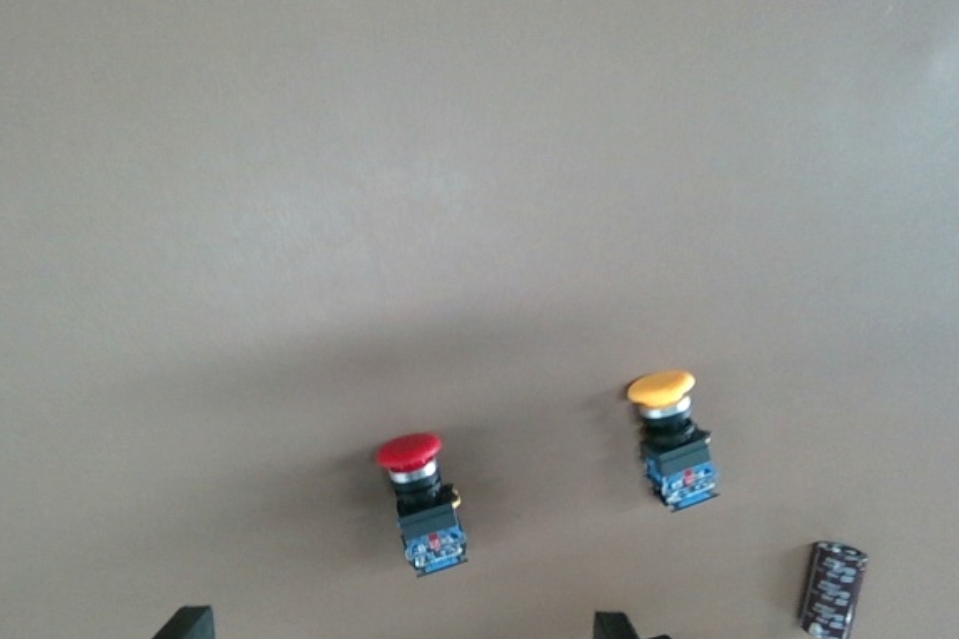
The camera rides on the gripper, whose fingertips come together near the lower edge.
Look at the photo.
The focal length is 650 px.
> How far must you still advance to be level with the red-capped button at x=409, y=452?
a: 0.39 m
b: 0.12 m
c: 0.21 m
c
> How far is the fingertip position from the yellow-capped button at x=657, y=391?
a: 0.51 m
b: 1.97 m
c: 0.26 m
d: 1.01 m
c
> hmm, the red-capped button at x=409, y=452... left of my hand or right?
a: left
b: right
a
